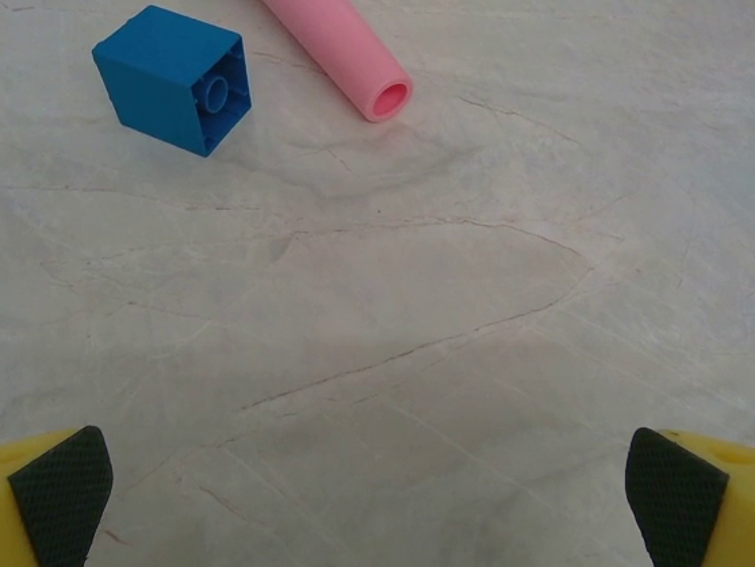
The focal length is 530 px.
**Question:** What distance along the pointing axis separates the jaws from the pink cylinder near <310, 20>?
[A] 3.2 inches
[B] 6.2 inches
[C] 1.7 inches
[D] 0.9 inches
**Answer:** [B]

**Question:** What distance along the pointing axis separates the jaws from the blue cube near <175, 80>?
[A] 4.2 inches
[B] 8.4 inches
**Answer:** [A]

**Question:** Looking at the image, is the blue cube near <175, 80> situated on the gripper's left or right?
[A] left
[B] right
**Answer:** [A]

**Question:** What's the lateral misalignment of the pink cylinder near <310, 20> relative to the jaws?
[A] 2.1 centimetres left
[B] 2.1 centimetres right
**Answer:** [A]

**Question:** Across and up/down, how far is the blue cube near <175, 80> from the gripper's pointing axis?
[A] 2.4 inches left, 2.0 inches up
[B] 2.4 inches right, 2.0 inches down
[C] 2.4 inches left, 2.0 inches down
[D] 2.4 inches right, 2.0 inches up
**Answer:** [A]

